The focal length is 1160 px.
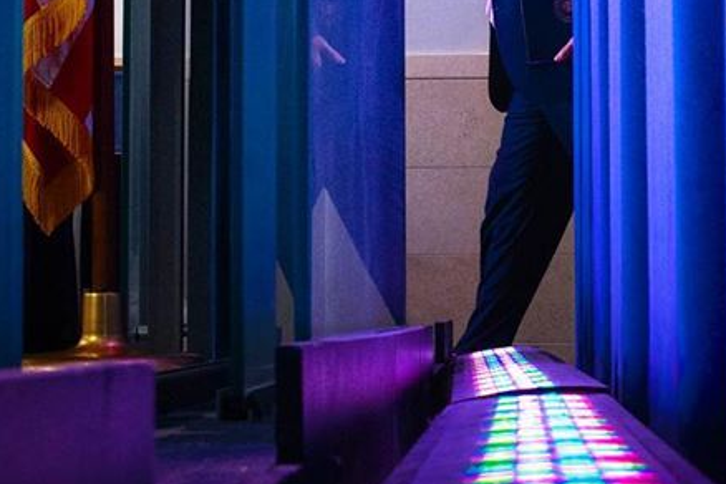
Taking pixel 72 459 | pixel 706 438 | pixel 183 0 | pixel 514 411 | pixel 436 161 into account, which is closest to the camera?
pixel 72 459

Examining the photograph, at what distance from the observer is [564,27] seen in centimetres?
331

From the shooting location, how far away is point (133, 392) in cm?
65

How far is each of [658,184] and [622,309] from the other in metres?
0.32

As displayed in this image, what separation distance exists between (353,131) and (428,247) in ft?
5.82

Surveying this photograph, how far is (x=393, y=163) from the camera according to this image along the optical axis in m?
3.08

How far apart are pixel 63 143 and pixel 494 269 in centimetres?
133

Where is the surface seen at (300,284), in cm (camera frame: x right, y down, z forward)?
(-9, 7, 189)

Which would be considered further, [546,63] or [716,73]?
[546,63]

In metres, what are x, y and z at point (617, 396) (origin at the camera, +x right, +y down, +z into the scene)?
(0.34, 0.21, 1.50)

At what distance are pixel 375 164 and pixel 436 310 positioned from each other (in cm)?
150

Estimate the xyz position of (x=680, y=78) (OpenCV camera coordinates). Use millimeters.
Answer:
(251, -130, 893)

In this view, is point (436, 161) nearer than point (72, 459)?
No

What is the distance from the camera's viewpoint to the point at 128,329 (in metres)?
3.21

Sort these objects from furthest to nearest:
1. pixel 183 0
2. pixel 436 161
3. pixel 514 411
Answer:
pixel 436 161 → pixel 183 0 → pixel 514 411

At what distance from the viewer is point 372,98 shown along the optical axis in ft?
8.82

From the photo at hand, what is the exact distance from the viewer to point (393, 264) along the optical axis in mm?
2957

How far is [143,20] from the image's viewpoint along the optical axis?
3.24 m

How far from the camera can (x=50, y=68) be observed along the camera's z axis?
262 centimetres

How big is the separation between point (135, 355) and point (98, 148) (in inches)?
19.1

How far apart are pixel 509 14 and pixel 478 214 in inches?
37.0

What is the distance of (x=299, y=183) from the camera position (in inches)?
79.6

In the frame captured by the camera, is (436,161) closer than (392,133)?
No
